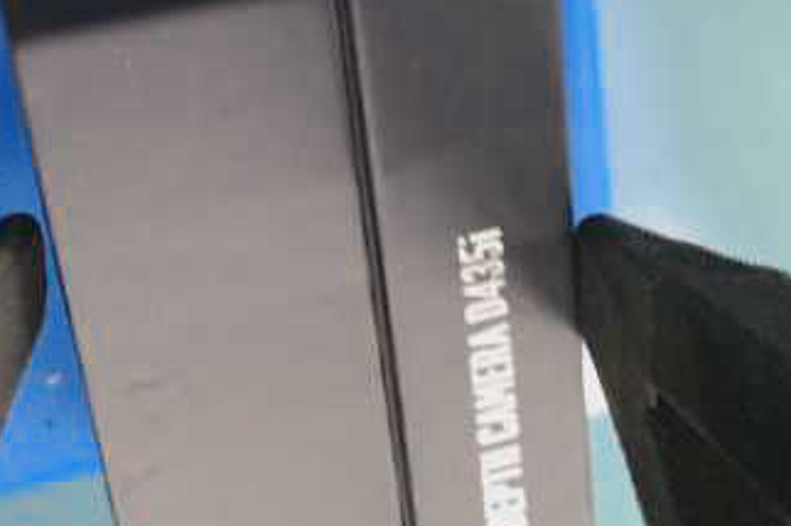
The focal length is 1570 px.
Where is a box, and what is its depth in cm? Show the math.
Position in the image: (310, 232)
Endpoints: (42, 191), (567, 155)
Apparent span = √((567 − 42)² + (191 − 155)²) = 526 px
True span ≈ 5.1 cm
Distance from the camera = focal length × true span / apparent span = 1570 × 5.1 / 526 = 15.2 cm
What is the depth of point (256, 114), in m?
0.148
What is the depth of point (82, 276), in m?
0.153
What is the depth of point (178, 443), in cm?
16.3
